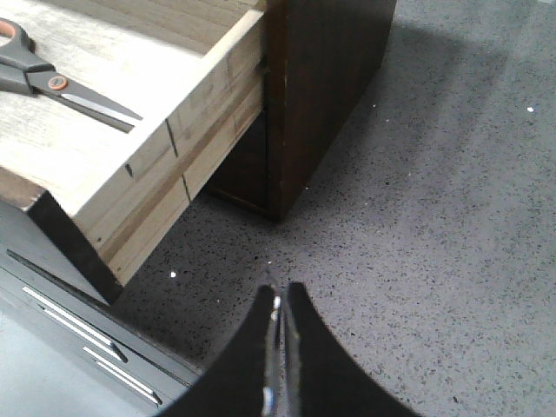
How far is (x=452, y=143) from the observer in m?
0.41

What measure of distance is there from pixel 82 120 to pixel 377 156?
0.25 m

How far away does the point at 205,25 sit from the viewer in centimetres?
29.8

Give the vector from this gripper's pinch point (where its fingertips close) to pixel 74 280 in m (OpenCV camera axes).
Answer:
(-0.085, 0.001, 0.058)

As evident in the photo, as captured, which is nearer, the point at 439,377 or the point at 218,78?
the point at 218,78

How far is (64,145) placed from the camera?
23.8cm

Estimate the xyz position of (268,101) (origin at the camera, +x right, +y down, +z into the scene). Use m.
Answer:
(-0.008, -0.058, 0.252)

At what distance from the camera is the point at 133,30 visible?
0.976 ft

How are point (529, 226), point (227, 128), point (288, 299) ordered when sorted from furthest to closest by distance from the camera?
point (529, 226)
point (227, 128)
point (288, 299)

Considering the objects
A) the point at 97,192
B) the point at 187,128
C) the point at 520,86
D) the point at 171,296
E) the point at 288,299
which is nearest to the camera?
the point at 288,299

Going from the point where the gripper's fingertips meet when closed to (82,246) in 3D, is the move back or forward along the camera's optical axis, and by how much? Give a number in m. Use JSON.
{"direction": "forward", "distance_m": 0.040}

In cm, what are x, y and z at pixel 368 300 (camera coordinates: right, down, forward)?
(6.3, 7.3, 30.7)

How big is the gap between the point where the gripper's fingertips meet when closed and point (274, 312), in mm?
22

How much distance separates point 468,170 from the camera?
38.6 centimetres

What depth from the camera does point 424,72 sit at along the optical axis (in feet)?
1.56

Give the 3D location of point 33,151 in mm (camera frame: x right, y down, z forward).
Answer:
(-136, -26, 236)

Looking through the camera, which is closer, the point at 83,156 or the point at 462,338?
the point at 83,156

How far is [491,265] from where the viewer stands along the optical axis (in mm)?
326

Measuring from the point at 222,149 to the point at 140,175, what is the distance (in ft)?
0.22

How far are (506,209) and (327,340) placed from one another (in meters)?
0.33

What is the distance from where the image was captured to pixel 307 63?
256 mm

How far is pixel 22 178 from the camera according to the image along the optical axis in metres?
0.14

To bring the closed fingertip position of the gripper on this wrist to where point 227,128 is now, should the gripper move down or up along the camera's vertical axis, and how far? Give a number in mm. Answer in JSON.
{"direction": "up", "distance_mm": 70}

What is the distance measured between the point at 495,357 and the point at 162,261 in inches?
9.53

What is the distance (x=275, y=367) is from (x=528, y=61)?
0.53 m

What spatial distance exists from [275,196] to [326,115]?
81 millimetres

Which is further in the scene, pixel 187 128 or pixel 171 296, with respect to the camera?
pixel 171 296
